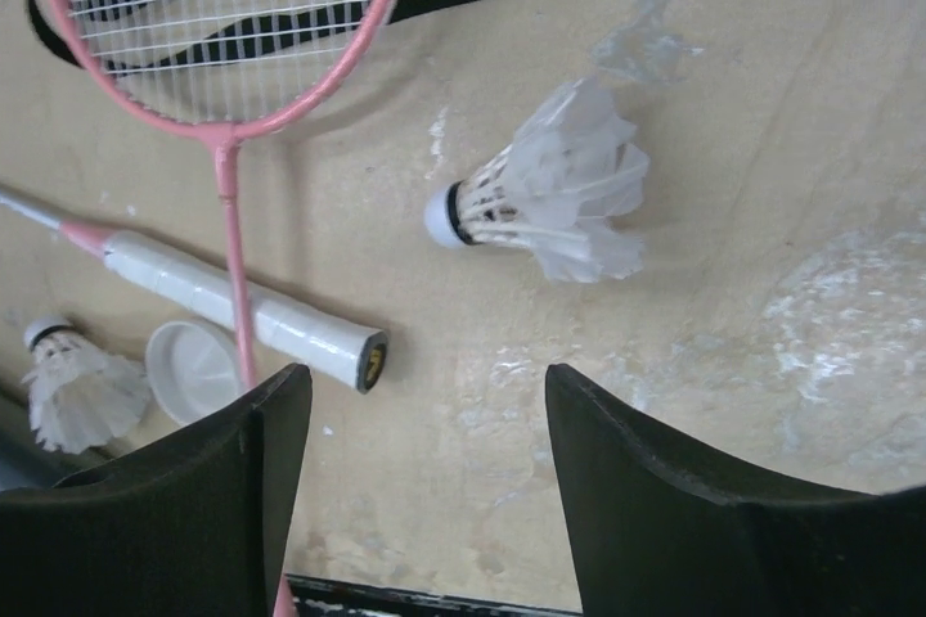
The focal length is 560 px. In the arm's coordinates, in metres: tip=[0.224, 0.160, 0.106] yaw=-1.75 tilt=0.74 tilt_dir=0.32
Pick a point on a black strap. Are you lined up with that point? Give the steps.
Black strap: at (239, 45)
Going straight down, the gripper lands at: (522, 297)
Offset right in the image ~ -0.129 m
Offset up in the image ~ 0.107 m
Image right, in the arm's axes = (cos(yaw), sin(yaw)) = (cos(-1.75), sin(-1.75)) = (-0.178, -0.984)
Image up, in the arm's axes = (-sin(yaw), cos(yaw)) = (0.984, -0.178)
Move = offset right * image right + offset up * image up = -0.129 * (-0.178, -0.984) + 0.107 * (0.984, -0.178) = (0.128, 0.108) m
Target = tip + move = (0.224, 0.160) + (0.128, 0.108) = (0.352, 0.268) m
Length of the move = sqrt(0.128**2 + 0.108**2) = 0.167 m
Lined up (within 0.02 m)? 0.167 >= 0.02, so no
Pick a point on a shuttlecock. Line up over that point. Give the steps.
Shuttlecock: at (538, 199)
Going straight down, the gripper lands at: (522, 297)
Offset right in the image ~ 0.012 m
Offset up in the image ~ 0.043 m
Image right, in the arm's axes = (cos(yaw), sin(yaw)) = (cos(-1.75), sin(-1.75)) = (-0.178, -0.984)
Image up, in the arm's axes = (-sin(yaw), cos(yaw)) = (0.984, -0.178)
Move = offset right * image right + offset up * image up = 0.012 * (-0.178, -0.984) + 0.043 * (0.984, -0.178) = (0.040, -0.019) m
Target = tip + move = (0.224, 0.160) + (0.040, -0.019) = (0.264, 0.141) m
Length of the move = sqrt(0.040**2 + (-0.019)**2) = 0.044 m
Lined up to begin with (within 0.02 m)? 0.044 >= 0.02, so no
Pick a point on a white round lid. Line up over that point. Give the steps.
White round lid: at (189, 360)
Going straight down, the gripper lands at: (522, 297)
Offset right in the image ~ -0.191 m
Offset up in the image ~ -0.053 m
Image right, in the arm's axes = (cos(yaw), sin(yaw)) = (cos(-1.75), sin(-1.75)) = (-0.178, -0.984)
Image up, in the arm's axes = (-sin(yaw), cos(yaw)) = (0.984, -0.178)
Move = offset right * image right + offset up * image up = -0.191 * (-0.178, -0.984) + (-0.053) * (0.984, -0.178) = (-0.018, 0.197) m
Target = tip + move = (0.224, 0.160) + (-0.018, 0.197) = (0.206, 0.357) m
Length of the move = sqrt((-0.018)**2 + 0.197**2) = 0.198 m
Lined up to begin with (within 0.02 m)? 0.198 >= 0.02, so no
